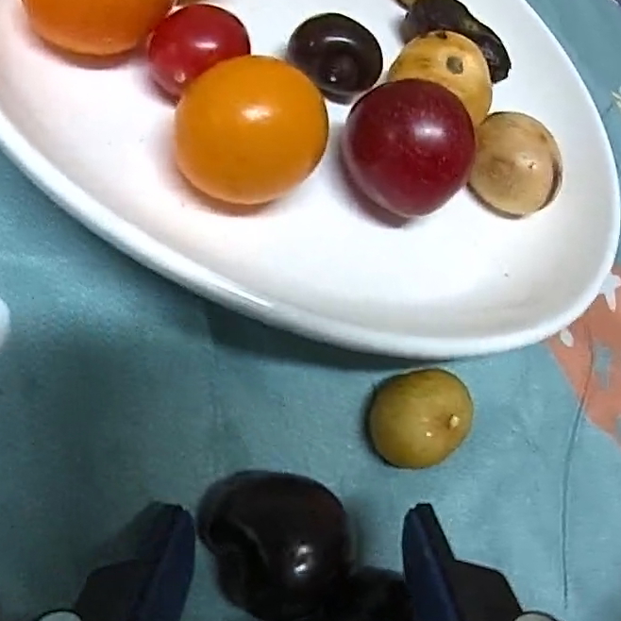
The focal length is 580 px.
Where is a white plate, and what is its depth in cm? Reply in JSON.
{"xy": [463, 279], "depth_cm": 17.9}
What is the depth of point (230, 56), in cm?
13.9
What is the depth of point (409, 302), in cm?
16.4
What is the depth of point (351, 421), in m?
0.153
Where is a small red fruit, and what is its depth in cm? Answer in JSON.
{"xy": [411, 139], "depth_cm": 14.5}
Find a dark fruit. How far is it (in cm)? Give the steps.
Position in the image: (275, 535)
Edge pixels: (251, 471), (309, 614)
Span in pixels = sqrt((309 - 251)^2 + (614 - 471)^2) = 154 px
Real span: about 3.3 cm
Distance from the camera = focal length * real span / span in pixels = 580 * 3.3 / 154 = 12.4 cm
